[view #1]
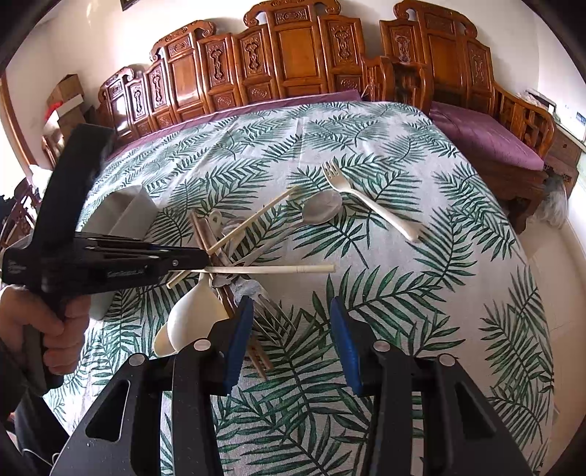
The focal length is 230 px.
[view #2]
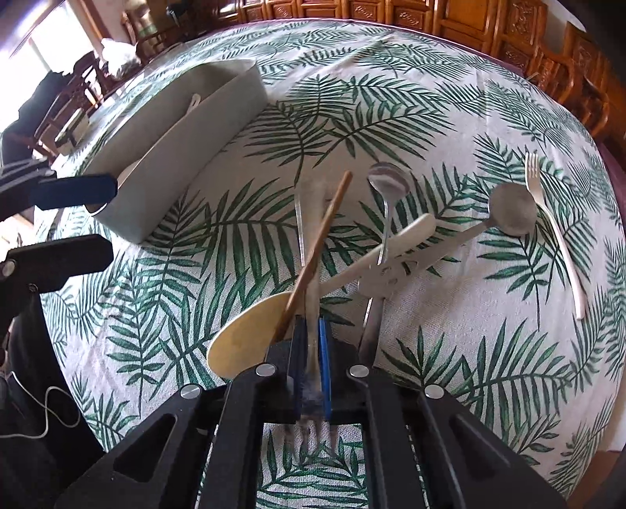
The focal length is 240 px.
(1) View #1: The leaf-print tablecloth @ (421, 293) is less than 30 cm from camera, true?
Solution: yes
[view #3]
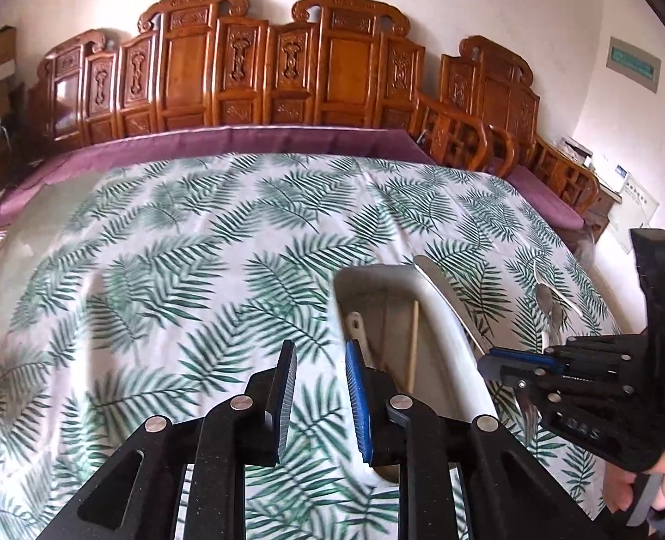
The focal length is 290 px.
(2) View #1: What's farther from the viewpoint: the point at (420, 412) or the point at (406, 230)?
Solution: Between the point at (420, 412) and the point at (406, 230), the greater distance from the camera belongs to the point at (406, 230).
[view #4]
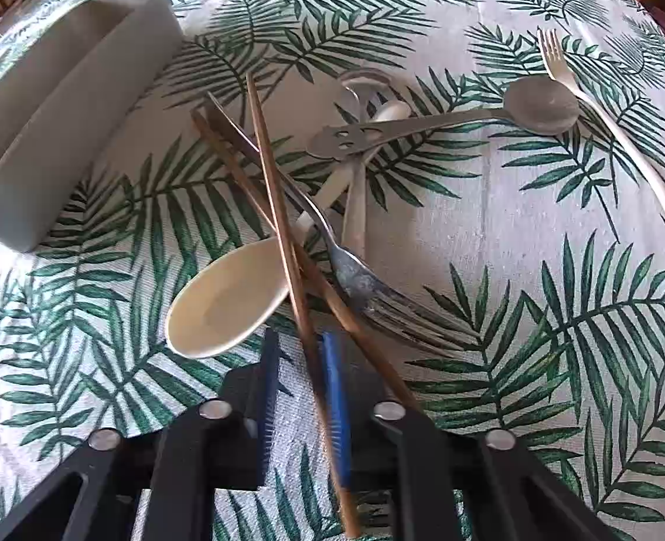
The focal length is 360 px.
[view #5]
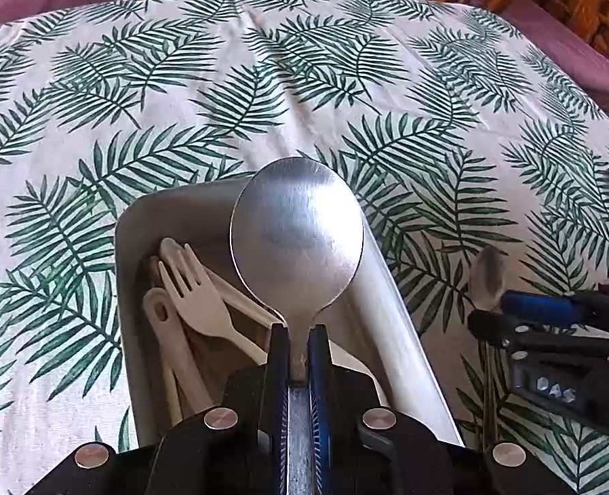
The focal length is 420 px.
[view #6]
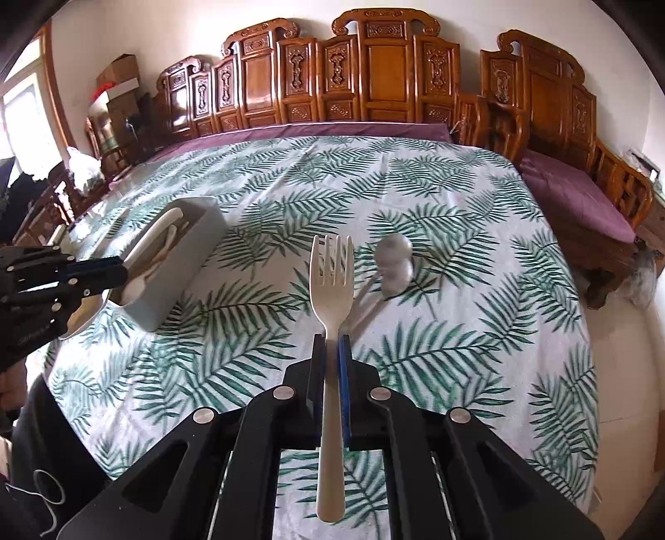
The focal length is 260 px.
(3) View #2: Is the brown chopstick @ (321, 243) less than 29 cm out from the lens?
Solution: yes
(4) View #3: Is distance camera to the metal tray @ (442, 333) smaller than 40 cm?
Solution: yes
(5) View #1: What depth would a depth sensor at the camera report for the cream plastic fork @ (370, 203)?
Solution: Looking through the camera, the cream plastic fork @ (370, 203) is about 23.7 cm away.
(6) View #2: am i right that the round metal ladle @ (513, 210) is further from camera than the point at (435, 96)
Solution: no
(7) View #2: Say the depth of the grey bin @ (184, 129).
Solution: Along the camera's viewing axis, the grey bin @ (184, 129) is 14.7 cm out.
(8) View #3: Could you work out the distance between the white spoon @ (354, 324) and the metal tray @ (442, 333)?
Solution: A straight line from the white spoon @ (354, 324) to the metal tray @ (442, 333) would be 9.8 cm long.
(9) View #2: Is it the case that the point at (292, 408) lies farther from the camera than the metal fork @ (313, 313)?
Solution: no
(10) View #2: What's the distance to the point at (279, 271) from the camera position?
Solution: The camera sees the point at (279, 271) at a depth of 14.5 cm.
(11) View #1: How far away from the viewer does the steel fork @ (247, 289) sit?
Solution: The distance between the lens and the steel fork @ (247, 289) is 20.2 cm.
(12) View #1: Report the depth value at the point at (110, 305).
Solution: The point at (110, 305) lies at roughly 21.3 cm from the camera.
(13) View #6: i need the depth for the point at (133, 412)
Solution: The point at (133, 412) sits 18.6 cm from the camera.
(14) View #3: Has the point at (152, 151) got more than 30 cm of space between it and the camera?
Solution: yes
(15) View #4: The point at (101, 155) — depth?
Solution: Seen from the camera, the point at (101, 155) lies at a depth of 17.9 cm.
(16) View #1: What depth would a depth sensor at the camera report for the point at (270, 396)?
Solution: The distance between the camera and the point at (270, 396) comes out to 14.0 cm.
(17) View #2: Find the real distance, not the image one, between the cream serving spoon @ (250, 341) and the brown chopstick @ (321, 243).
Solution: The Euclidean distance from the cream serving spoon @ (250, 341) to the brown chopstick @ (321, 243) measures 6.6 cm.
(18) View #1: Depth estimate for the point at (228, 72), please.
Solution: The distance between the lens and the point at (228, 72) is 95.9 cm.
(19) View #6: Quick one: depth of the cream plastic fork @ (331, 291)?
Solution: The distance from the camera to the cream plastic fork @ (331, 291) is 14.7 cm.
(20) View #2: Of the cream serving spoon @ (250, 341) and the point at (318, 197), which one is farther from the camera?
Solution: Checking the point at (318, 197) against the cream serving spoon @ (250, 341), the farther from the camera turns out to be the point at (318, 197).
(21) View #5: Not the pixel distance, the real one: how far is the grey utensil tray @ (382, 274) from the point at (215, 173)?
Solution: The actual distance between the grey utensil tray @ (382, 274) and the point at (215, 173) is close to 14.8 cm.
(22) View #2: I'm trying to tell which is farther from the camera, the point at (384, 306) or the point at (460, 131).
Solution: Of the point at (384, 306) and the point at (460, 131), the more remote from the camera is the point at (460, 131).
